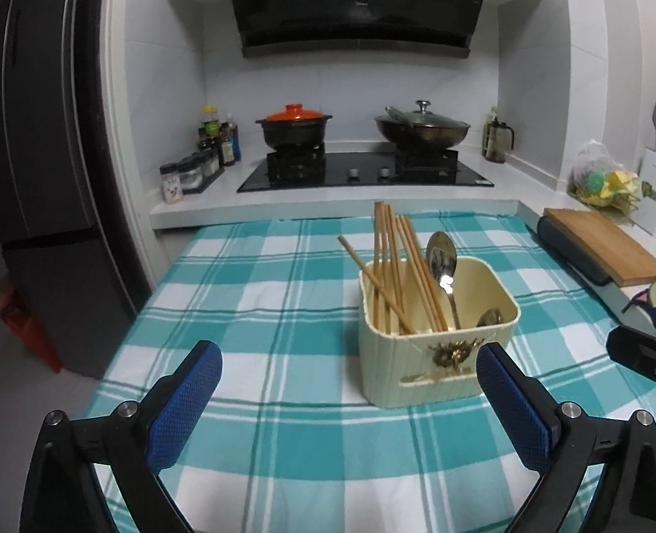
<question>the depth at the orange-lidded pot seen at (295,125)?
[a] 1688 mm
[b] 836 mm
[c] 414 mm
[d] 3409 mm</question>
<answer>b</answer>
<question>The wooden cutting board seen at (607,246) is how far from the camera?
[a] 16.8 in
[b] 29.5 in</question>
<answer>a</answer>
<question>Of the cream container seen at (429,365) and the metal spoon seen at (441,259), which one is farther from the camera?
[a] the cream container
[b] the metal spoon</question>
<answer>b</answer>
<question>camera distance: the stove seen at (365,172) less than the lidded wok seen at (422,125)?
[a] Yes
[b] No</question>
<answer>b</answer>
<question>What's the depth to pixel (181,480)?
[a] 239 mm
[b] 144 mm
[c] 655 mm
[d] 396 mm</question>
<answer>a</answer>
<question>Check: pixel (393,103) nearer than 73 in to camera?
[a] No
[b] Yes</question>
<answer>b</answer>
